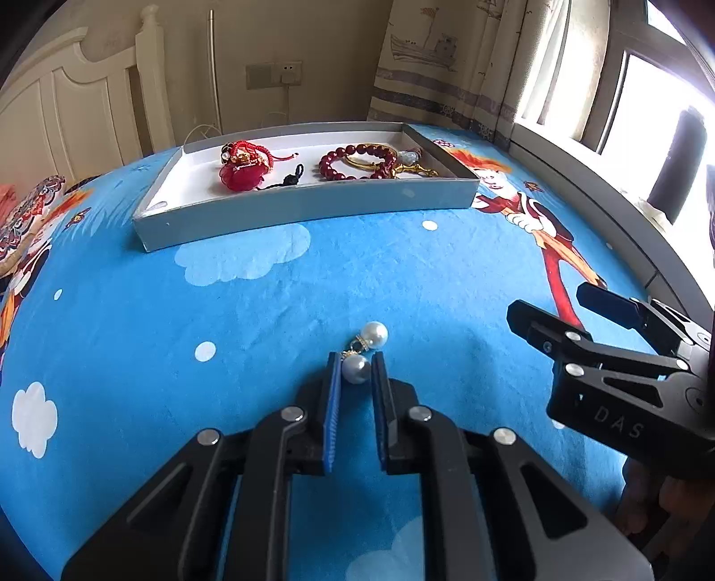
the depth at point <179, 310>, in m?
The camera is 0.142 metres from point <179, 310>.

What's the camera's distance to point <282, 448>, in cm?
About 6.1 centimetres from the camera.

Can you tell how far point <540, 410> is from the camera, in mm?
Around 118 millimetres.

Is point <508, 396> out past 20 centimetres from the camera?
no

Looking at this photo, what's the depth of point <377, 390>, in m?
Somewhere near 0.095 metres.

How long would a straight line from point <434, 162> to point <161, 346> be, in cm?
Looks like 30.0 centimetres.

